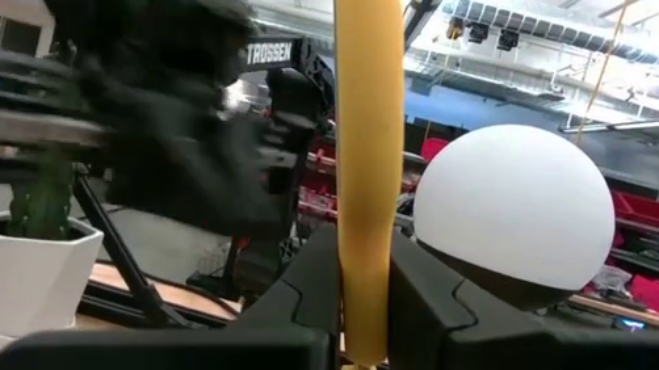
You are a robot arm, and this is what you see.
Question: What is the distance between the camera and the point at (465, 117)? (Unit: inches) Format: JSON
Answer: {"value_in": 183.4}

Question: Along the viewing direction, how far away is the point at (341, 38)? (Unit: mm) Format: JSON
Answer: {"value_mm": 74}

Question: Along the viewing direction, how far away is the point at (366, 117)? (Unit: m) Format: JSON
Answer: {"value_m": 0.077}

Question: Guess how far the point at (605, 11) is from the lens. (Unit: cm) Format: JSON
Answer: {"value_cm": 375.5}

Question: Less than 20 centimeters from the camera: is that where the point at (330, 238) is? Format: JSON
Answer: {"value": true}

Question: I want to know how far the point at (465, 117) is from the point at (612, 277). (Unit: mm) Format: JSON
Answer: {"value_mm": 2584}

